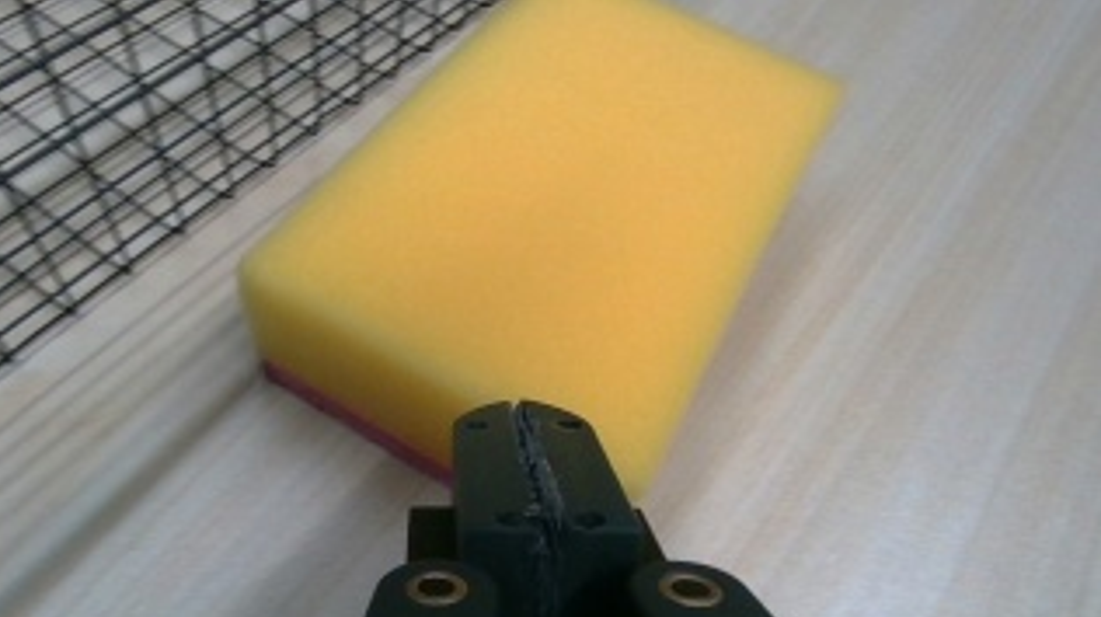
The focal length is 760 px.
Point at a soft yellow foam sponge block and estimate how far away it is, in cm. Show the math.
Location: (513, 259)
Edges: (364, 143), (724, 319)
Size in the image = √((724 − 364)² + (319 − 143)²) = 401 px
Actual size ≈ 6.9 cm
Distance from the camera = focal length × actual size / size in the image = 760 × 6.9 / 401 = 13.1 cm
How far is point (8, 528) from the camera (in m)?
0.12
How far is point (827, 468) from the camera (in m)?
0.14
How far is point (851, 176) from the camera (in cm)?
18.1
